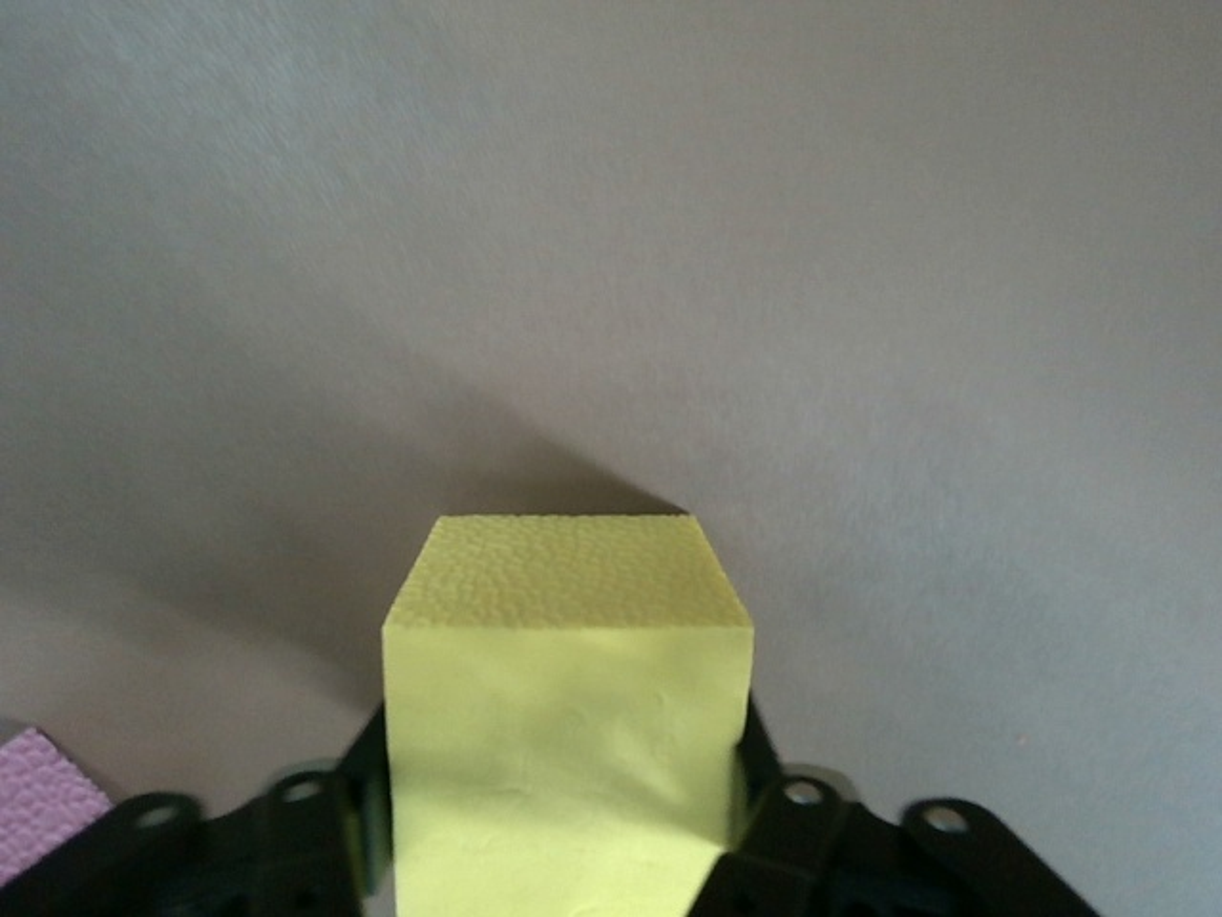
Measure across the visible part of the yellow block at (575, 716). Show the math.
Physical size: about 6.0 cm
Edges: (388, 716), (743, 716)
Size in pixels = 743 - 388 = 355 px
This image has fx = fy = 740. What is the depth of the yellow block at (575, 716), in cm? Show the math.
Depth = focal length * physical size / size in pixels = 740 * 6.0 / 355 = 12.5 cm
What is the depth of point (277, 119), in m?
0.154
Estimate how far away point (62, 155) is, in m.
0.152
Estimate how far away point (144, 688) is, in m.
0.179
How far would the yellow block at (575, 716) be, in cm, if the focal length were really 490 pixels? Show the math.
Depth = focal length * physical size / size in pixels = 490 * 6.0 / 355 = 8.3 cm
